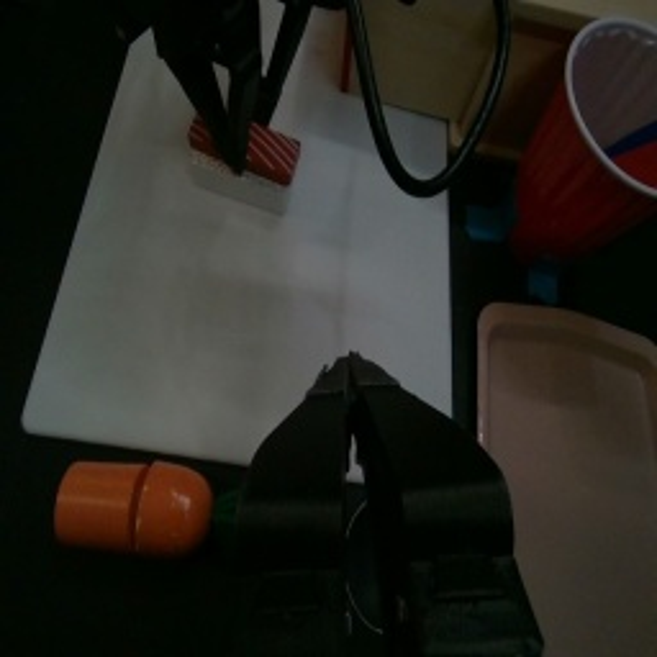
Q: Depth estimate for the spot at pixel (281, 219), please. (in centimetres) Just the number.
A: 30.6
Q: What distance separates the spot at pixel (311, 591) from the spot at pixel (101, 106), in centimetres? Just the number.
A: 35.0
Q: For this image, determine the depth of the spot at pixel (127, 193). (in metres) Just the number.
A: 0.296
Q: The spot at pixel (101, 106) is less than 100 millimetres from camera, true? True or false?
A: false
